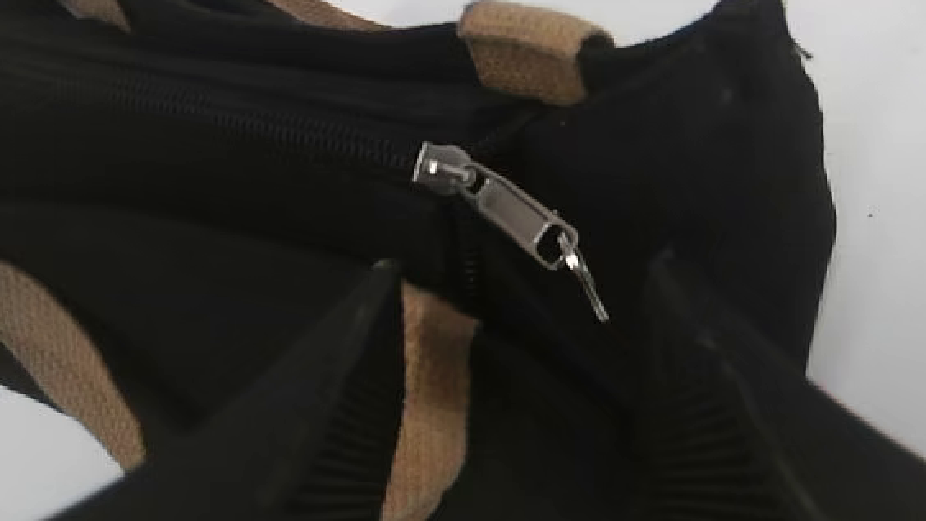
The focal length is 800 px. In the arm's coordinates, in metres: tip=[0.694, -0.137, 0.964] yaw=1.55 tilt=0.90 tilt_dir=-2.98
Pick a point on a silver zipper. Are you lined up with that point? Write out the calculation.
Silver zipper: at (491, 201)
Where the gripper would land if it went straight down: (629, 457)
Error right in the image ~ -0.005 m
Error up in the image ~ 0.023 m
Image right, in the arm's axes = (cos(yaw), sin(yaw)) = (cos(1.55), sin(1.55)) = (0.021, 1.000)
Image up, in the arm's axes = (-sin(yaw), cos(yaw)) = (-1.000, 0.021)
Move = error right * image right + error up * image up = -0.005 * (0.021, 1.000) + 0.023 * (-1.000, 0.021) = (-0.023, -0.005) m
Target = tip + move = (0.694, -0.137) + (-0.023, -0.005) = (0.671, -0.142) m
Distance to move = sqrt((-0.023)**2 + (-0.005)**2) = 0.024 m
Lined up (within 0.02 m)? 0.024 >= 0.02, so no
